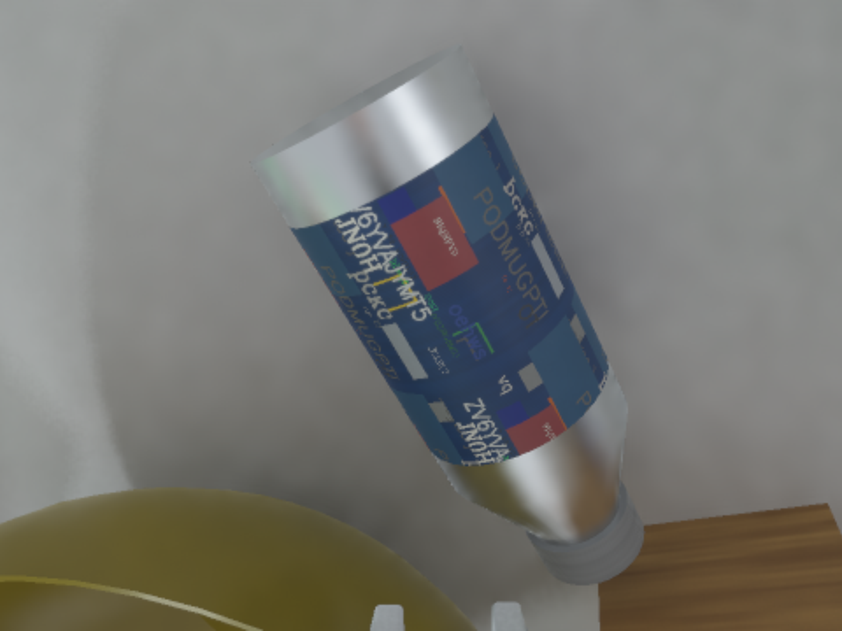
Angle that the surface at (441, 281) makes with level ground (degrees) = 17°
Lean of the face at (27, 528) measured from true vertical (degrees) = 16°
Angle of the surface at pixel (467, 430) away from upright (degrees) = 81°
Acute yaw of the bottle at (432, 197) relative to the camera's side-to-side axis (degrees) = 62°
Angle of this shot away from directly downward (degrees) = 32°
